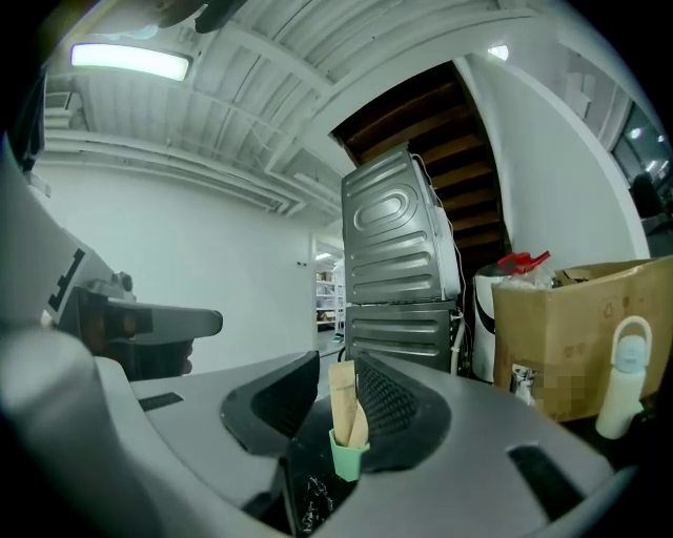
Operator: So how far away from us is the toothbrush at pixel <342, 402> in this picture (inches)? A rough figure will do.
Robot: 9 inches from the camera.
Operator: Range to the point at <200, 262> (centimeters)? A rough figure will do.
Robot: Depth: 141 centimeters.
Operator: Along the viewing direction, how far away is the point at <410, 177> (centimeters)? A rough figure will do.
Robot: It's roughly 65 centimeters from the lens.
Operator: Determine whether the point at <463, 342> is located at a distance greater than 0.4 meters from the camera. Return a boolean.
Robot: true
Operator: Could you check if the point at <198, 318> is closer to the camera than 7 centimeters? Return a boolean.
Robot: false
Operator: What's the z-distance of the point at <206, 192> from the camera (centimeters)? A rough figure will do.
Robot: About 146 centimeters.
